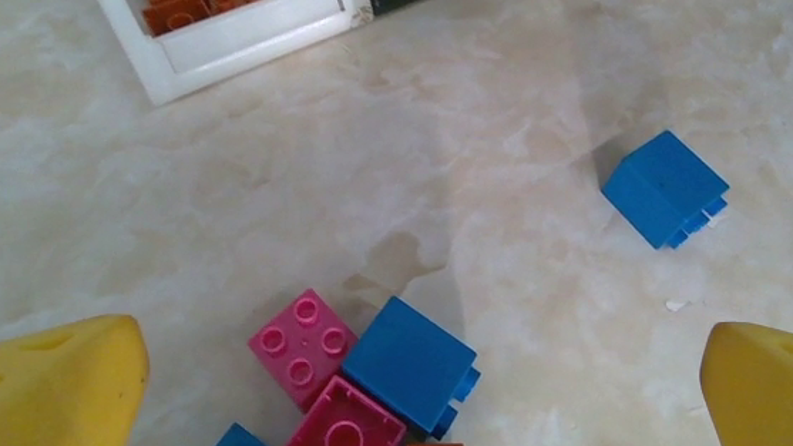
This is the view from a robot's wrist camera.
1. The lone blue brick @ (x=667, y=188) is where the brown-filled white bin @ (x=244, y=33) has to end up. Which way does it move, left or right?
right
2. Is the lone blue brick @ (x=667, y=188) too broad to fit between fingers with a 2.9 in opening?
no
